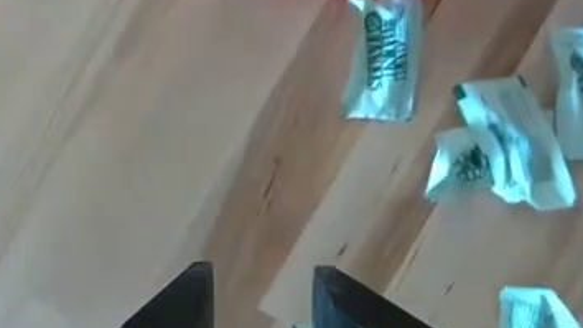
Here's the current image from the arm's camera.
Query: Depth reading at the point at [412, 14]? Roughly is fine. Tell me briefly.
Result: Depth: 243 mm.
Query: Check which of the point at [218, 228] and the point at [340, 292] is farther from the camera. Tell me briefly.
Result: That's the point at [218, 228].
Query: How far into the scene is the point at [152, 327], counting from the camera? Roughly is fine. Tell me briefly.
Result: 74 mm or so.
Query: Estimate, in the real 3D scene, the distance from the point at [412, 14] to the point at [152, 327]. Roughly is fine. Tell me briefly.
Result: That's roughly 203 mm.
Query: Determine whether the point at [160, 96] is located at a distance greater than 400 mm from the camera.
Result: no
Query: Does the point at [371, 43] fall at a range of less than 100 mm from the camera?
Result: no
Query: Range to the point at [397, 101]? Roughly is fine. Tell me briefly.
Result: Its depth is about 247 mm.
